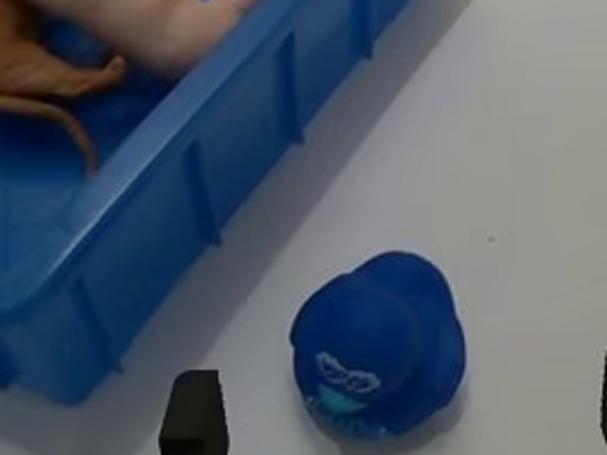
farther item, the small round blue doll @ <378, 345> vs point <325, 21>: point <325, 21>
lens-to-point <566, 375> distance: 25.6 cm
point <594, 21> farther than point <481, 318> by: 7.1 cm
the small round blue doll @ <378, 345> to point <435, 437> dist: 4.0 cm
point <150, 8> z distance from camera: 28.5 cm
